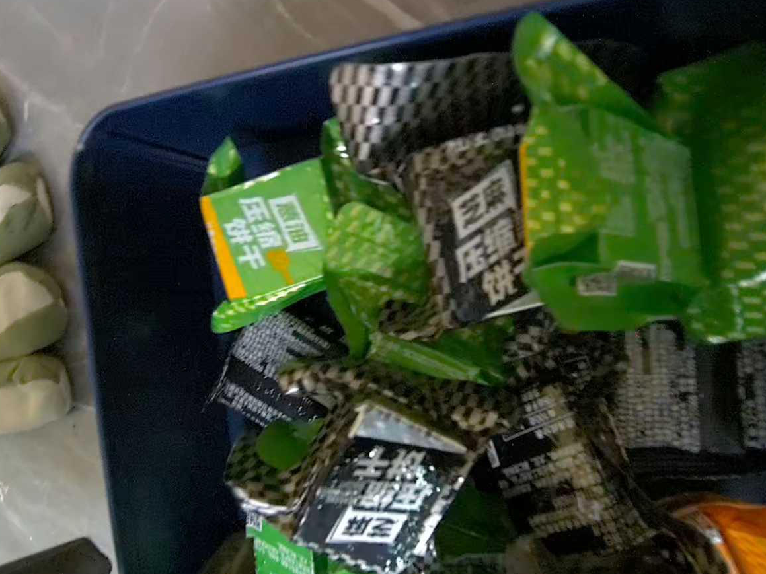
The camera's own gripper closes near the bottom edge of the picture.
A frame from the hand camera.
- what depth is the box at 138,352 at
Use cm.
- Roughly 14.2 centimeters.
- Operator check: the box at 138,352 left or right of TCP?
- Left.
- Calculate the end-effector-frame translation, excluding approach, that aligns the gripper with the crumpled black wrapper at 652,559. Use cm.
- 6.7 centimeters right, then 1.0 centimeters down.
- Vertically, in the gripper's view, how far is the box at 138,352 from the jaws' center line, in cm?
- 1.1 centimeters up.
- In the direction the gripper is pointing, how far off is the crumpled black wrapper at 652,559, in cm?
- Roughly 0.7 centimeters.
